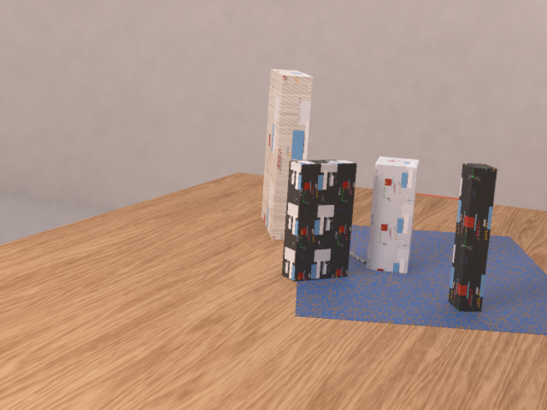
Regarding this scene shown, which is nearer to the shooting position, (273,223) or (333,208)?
(333,208)

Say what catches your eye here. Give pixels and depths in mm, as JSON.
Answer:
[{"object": "box", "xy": [391, 214], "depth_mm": 1447}]

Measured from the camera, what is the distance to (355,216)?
1.895 metres

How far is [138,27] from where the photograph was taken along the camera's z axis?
555.6cm

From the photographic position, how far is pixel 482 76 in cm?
461.8

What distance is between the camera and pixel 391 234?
145.2 centimetres

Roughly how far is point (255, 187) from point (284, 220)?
0.543 m

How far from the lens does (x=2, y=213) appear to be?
18.375ft

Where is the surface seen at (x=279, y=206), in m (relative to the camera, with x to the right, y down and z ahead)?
(0.010, 0.002, 1.619)

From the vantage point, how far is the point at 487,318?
4.113 ft

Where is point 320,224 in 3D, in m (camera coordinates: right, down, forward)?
(0.071, 0.029, 1.373)

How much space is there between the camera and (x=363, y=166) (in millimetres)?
4987

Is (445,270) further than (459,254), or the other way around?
(445,270)

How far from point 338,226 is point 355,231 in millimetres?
367

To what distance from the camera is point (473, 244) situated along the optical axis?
4.129ft

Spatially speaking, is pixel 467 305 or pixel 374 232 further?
pixel 374 232

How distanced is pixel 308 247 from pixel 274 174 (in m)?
0.289

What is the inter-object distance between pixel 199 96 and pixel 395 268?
4074 mm
